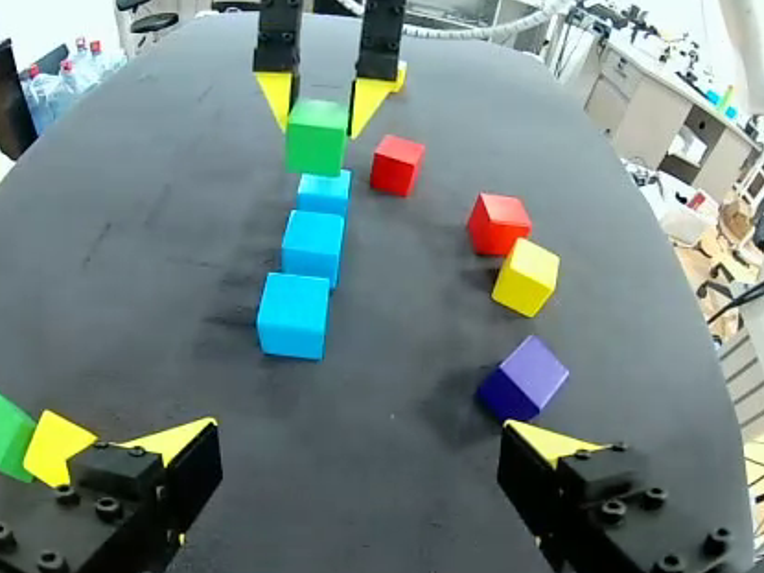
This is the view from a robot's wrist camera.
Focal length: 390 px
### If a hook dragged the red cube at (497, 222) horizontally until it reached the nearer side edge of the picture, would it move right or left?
right

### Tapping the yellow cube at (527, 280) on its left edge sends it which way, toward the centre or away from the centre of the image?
away from the centre

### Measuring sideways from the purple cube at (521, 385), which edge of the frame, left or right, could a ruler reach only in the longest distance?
left

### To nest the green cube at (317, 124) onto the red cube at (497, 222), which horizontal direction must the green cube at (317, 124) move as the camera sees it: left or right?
right

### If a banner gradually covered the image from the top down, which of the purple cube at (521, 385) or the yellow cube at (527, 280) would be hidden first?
the yellow cube

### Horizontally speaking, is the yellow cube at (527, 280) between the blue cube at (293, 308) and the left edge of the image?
no

